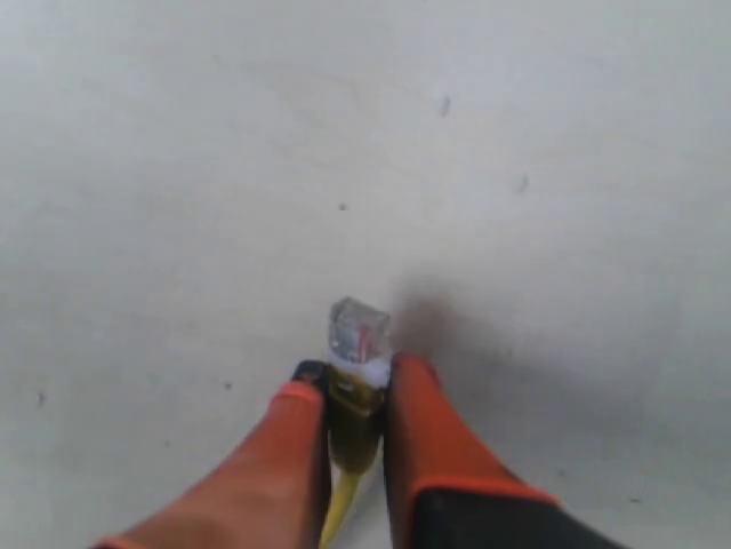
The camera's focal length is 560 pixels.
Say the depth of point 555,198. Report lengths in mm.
about 121 mm
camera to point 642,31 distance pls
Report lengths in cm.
about 11.0 cm
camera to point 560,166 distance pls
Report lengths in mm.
about 119 mm
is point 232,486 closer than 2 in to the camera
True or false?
false
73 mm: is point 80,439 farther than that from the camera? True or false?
true
